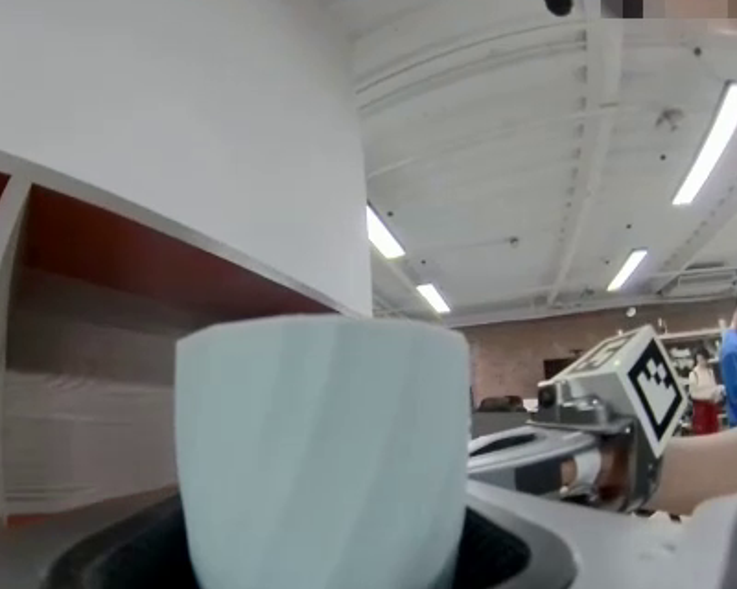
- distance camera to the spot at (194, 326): 0.27 metres
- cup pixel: (321, 508)
